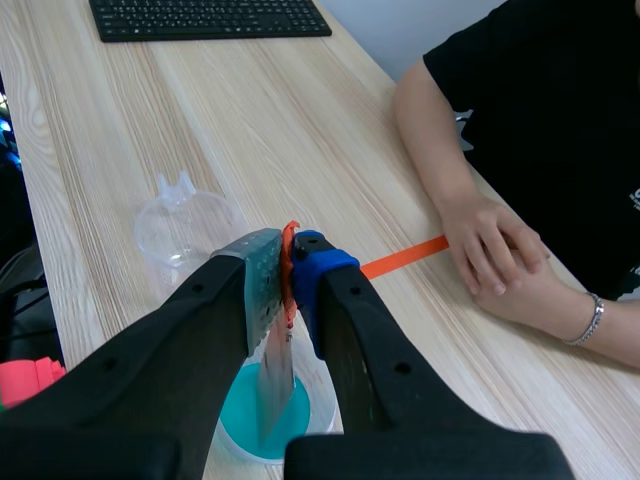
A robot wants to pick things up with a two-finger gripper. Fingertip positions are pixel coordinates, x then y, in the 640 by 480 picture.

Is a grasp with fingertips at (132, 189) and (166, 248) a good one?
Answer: No

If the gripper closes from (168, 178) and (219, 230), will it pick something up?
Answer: Yes

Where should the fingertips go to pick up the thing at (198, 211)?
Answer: [[153, 189], [236, 206]]

